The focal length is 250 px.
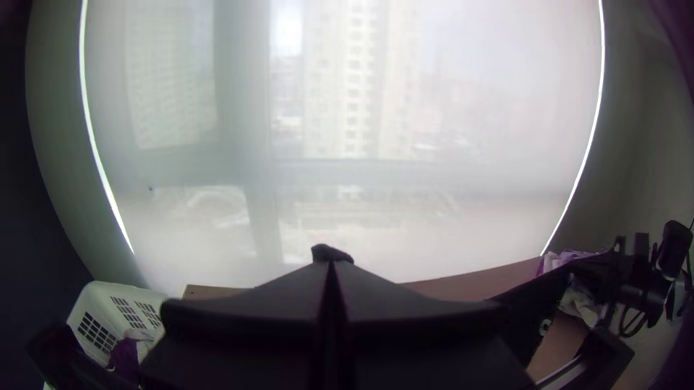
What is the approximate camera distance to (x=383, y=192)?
2.294 ft

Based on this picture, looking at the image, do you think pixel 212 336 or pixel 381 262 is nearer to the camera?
pixel 212 336

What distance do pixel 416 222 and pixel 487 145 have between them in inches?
13.45

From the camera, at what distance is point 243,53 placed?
49.2cm

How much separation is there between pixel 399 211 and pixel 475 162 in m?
0.291

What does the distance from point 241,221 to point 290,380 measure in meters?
0.719

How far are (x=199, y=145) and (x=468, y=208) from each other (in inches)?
33.38

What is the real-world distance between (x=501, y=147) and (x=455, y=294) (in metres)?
0.483

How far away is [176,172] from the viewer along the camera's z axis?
23.84 inches

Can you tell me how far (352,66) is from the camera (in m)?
0.532

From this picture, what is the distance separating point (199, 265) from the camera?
767 millimetres

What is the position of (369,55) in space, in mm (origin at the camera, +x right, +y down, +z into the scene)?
(94, -345, 521)

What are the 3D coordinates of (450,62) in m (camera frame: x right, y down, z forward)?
(0.318, -0.363, 0.531)

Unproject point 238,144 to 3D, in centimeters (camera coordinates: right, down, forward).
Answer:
(-23.1, -14.2, 59.5)

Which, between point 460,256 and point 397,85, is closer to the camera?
point 397,85

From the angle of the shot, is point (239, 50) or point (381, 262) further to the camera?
point (381, 262)

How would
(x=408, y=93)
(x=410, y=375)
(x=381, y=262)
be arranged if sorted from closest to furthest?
1. (x=410, y=375)
2. (x=408, y=93)
3. (x=381, y=262)

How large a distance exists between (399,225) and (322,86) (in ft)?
1.552

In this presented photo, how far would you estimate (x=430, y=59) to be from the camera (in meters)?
0.528

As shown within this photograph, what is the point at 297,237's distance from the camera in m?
0.751

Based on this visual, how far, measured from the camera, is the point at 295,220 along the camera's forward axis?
0.720m

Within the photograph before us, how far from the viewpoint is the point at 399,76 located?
0.549 m

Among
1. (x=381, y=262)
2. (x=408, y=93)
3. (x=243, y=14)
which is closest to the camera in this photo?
(x=243, y=14)
